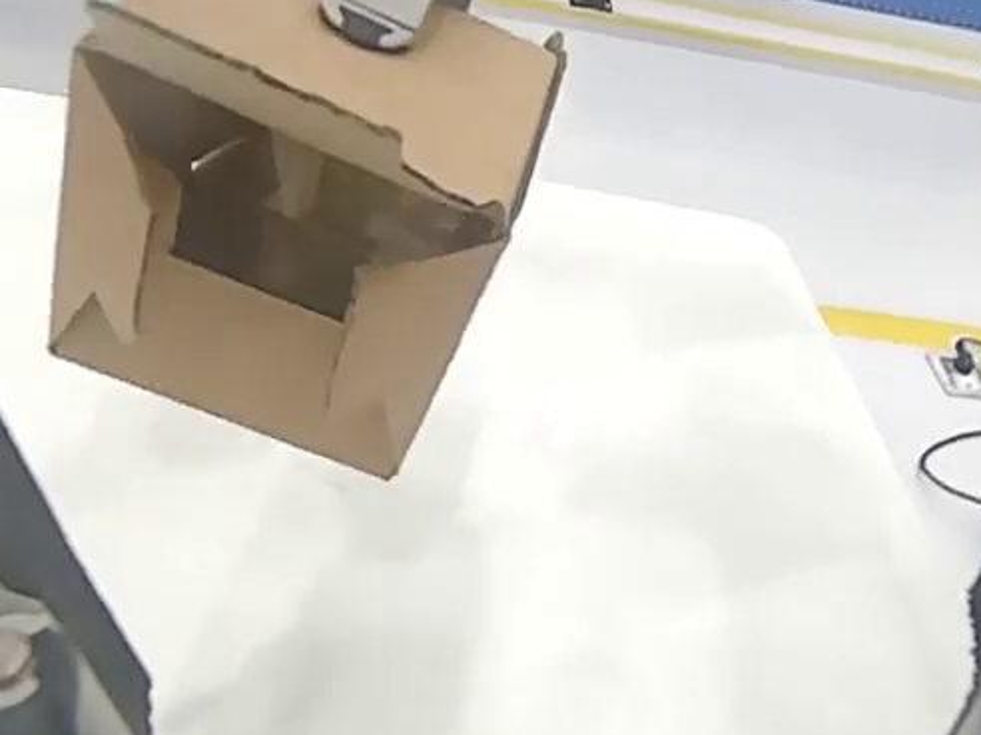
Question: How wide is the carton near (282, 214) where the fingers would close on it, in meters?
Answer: About 0.079 meters

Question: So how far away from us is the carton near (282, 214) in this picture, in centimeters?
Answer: About 20.0 centimeters

